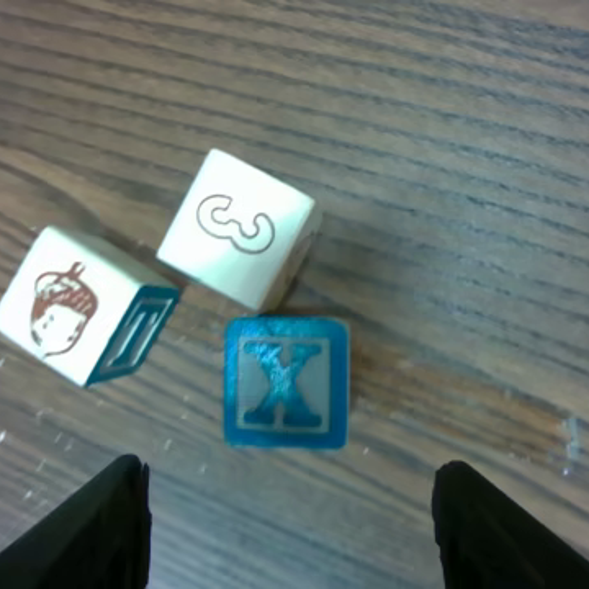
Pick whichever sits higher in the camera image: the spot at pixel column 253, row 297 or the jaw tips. In the camera image, the spot at pixel column 253, row 297 appears higher than the jaw tips.
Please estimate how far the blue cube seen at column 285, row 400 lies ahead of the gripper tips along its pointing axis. Moving straight along its axis, the tool tip reaches the level of the blue cube seen at column 285, row 400 after 0.031 m.
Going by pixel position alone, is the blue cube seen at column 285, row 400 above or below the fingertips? The blue cube seen at column 285, row 400 appears above the fingertips in the picture.
